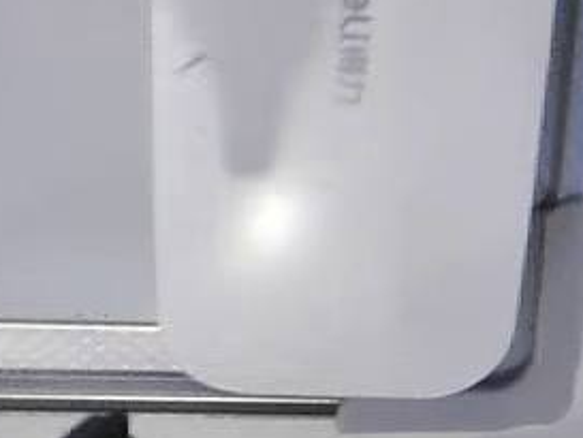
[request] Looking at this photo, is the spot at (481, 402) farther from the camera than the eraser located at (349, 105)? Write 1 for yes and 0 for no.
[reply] 1
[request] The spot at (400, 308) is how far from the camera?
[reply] Depth: 176 millimetres.
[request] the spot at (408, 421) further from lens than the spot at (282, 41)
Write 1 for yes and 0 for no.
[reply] 1
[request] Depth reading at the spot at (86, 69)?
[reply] Close to 201 millimetres.
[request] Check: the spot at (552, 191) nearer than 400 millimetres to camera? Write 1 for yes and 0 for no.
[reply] 1
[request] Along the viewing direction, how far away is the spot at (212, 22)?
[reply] About 160 millimetres from the camera.
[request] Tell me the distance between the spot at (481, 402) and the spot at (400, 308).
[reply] Best guess: 39 millimetres.
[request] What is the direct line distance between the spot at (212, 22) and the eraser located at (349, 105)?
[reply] I get 24 millimetres.
